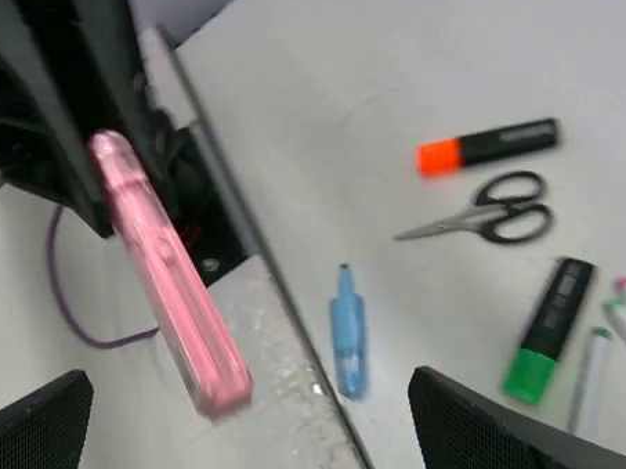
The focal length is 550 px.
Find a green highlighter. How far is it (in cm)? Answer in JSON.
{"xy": [531, 370], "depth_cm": 36.0}
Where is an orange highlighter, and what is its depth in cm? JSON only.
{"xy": [445, 155], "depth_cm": 43.9}
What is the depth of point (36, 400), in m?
0.113
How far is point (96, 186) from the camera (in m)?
0.143
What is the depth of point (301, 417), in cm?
43.9
